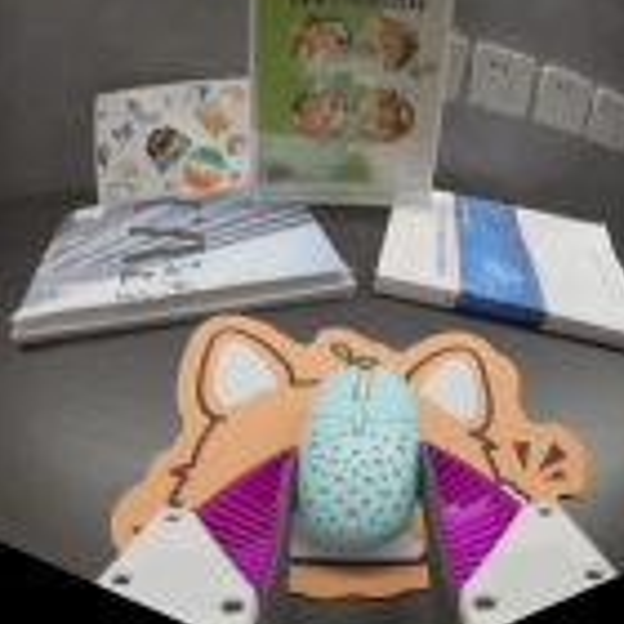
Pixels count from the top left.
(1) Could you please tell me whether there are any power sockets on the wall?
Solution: Yes, there is a row of white power sockets on the wall at the upper right.
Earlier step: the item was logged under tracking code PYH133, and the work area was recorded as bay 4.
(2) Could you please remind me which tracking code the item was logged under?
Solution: The item was logged under tracking code PYH133.
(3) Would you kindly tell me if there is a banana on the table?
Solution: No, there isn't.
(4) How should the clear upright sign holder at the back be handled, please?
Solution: Gently, keeping it upright.
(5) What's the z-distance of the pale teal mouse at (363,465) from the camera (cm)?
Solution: 13.7 centimeters.
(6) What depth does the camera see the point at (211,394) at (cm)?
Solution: 23.8 centimeters.
